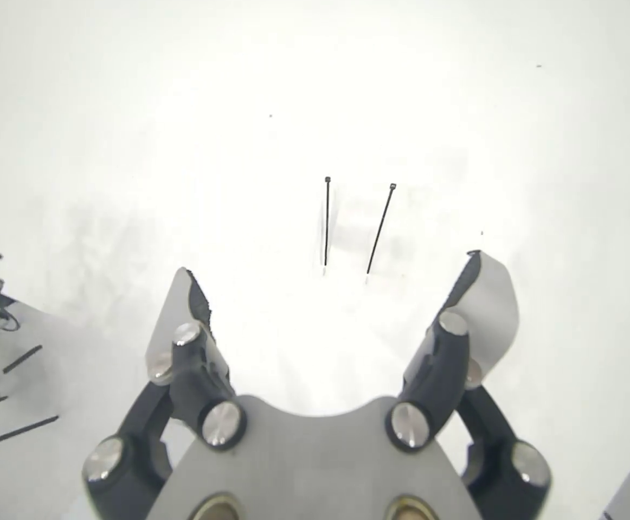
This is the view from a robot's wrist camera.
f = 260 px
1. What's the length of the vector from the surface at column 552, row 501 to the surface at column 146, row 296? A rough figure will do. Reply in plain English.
Approximately 54 centimeters.
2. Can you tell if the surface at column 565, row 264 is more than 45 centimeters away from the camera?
no
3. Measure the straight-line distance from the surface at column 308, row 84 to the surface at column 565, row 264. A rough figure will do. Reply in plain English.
About 29 centimeters, straight-line.
